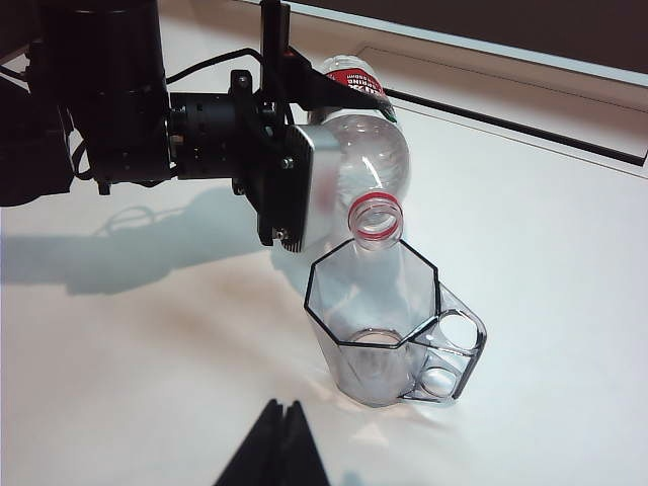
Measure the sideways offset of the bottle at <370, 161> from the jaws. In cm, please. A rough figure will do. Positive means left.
-3
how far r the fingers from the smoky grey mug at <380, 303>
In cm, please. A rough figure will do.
25
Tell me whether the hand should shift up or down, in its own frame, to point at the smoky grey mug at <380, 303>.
down
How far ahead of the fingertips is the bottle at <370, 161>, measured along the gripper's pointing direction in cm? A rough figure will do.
20
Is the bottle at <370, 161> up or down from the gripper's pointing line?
down
